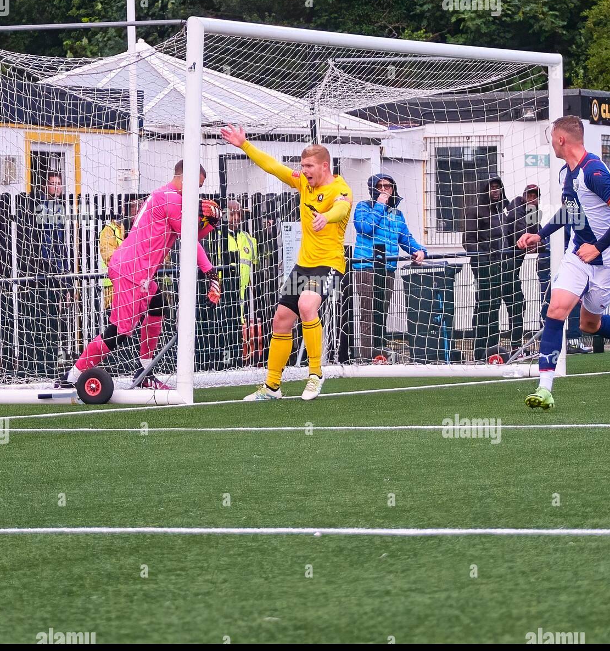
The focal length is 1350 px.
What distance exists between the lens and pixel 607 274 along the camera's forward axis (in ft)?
32.0

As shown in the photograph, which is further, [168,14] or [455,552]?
[168,14]

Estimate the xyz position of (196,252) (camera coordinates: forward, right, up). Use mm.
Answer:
(9982, -801, 545)

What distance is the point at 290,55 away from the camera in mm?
12133

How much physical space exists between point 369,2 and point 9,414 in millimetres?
34333

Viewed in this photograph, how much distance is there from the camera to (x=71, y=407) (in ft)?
34.3

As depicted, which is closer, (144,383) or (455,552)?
(455,552)

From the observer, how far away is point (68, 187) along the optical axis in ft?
45.7

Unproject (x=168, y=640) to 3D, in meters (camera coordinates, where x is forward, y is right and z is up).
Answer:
(3.44, -0.35, -0.80)

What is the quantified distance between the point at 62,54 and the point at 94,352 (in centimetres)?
3140

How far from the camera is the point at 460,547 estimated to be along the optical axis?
14.6 ft

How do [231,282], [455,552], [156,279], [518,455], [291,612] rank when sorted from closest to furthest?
1. [291,612]
2. [455,552]
3. [518,455]
4. [156,279]
5. [231,282]

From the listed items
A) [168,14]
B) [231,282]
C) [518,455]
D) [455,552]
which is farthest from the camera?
[168,14]

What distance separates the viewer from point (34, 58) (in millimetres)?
11658

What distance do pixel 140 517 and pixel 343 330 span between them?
9.12m

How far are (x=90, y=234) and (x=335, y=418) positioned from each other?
5.46 meters

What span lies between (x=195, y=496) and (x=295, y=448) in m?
1.62

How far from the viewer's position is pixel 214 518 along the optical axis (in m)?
5.20

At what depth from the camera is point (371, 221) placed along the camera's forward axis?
13847mm

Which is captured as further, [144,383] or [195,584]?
[144,383]

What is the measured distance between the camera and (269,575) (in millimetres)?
4141

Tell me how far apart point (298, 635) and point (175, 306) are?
1031 cm

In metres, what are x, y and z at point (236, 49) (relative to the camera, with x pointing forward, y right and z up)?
(11.68, -0.59, 2.40)
